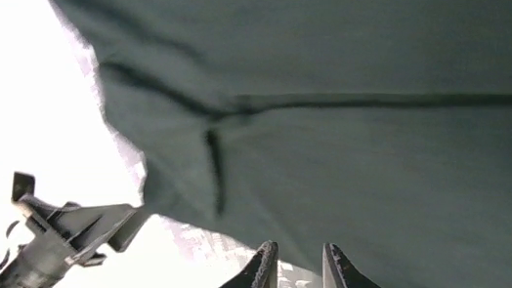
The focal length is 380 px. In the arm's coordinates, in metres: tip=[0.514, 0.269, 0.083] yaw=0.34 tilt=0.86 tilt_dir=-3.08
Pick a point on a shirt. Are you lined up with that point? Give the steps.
Shirt: at (378, 138)
Going straight down, the gripper lands at: (404, 181)
Gap right in the image ≈ -0.017 m
Gap up in the image ≈ 0.017 m
Image right, in the arm's axes = (cos(yaw), sin(yaw)) = (cos(0.34), sin(0.34)) = (0.943, 0.333)
Image up, in the arm's axes = (-sin(yaw), cos(yaw)) = (-0.333, 0.943)
Move = gap right · image right + gap up · image up = -0.017 · (0.943, 0.333) + 0.017 · (-0.333, 0.943) = (-0.022, 0.010) m
Target = tip + move = (0.514, 0.269) + (-0.022, 0.010) = (0.492, 0.279) m
Distance to move = √((-0.022)² + 0.010²) = 0.024 m
Lined up (within 0.02 m)? 0.024 ≥ 0.02, so no
